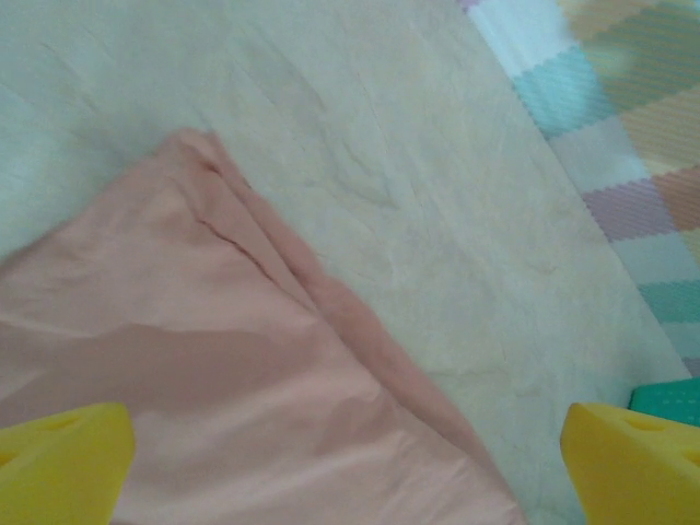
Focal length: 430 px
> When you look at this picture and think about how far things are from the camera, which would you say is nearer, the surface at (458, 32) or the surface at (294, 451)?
The surface at (294, 451).
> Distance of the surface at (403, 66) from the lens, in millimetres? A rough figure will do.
381 mm.
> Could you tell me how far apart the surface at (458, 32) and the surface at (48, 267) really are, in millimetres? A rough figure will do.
415 mm.
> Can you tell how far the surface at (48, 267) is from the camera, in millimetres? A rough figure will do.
218 mm.
